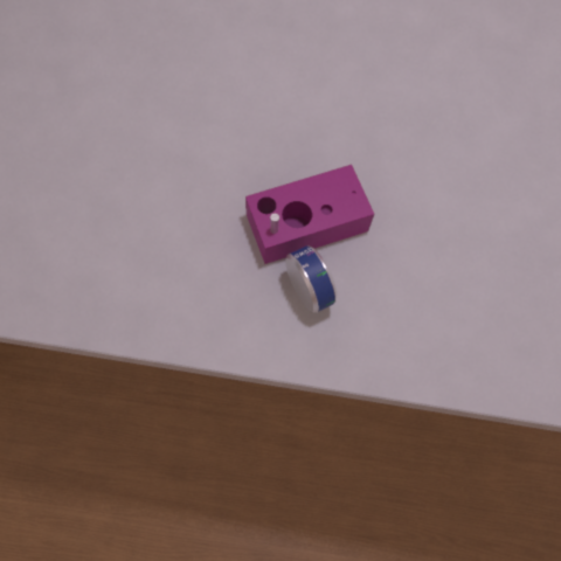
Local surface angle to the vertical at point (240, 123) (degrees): 90
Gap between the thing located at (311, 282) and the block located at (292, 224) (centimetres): 1.3
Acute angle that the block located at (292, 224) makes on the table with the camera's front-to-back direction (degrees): 66
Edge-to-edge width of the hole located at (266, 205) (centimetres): 2.7
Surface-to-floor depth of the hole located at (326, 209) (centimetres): 1.1
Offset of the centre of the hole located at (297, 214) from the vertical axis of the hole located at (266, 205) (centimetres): 4.3
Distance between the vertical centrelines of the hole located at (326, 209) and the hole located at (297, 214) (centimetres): 4.1
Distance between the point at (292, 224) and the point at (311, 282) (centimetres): 14.0
